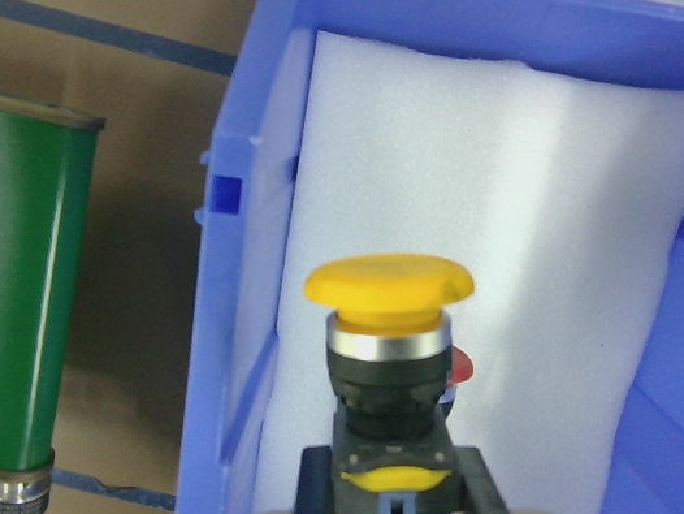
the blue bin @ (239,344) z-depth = 186 mm
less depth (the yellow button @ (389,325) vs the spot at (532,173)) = the yellow button @ (389,325)
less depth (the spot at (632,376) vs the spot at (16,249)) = the spot at (16,249)
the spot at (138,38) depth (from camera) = 286 mm
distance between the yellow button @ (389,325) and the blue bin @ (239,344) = 65 mm
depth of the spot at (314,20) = 238 mm
